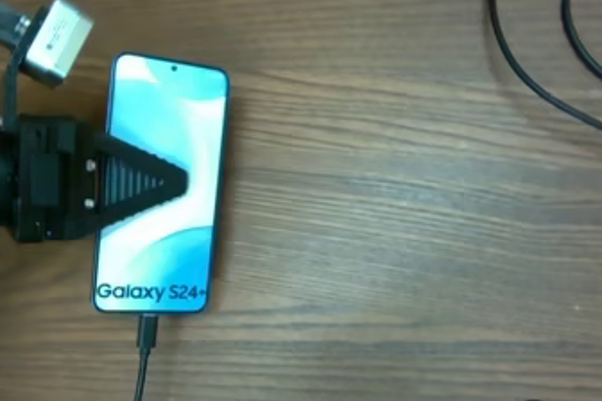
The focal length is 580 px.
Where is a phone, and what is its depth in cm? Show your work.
Pixel: (169, 93)
Opposite edges: (151, 312), (172, 61)
Span in the image = sqrt((172 - 151)**2 + (312 - 61)**2) = 252 px
Real span ~ 15.9 cm
Depth = focal length * real span / span in the image = 580 * 15.9 / 252 = 36.6 cm
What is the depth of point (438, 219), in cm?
38.7
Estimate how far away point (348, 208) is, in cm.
40.1
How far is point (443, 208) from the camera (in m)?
0.387
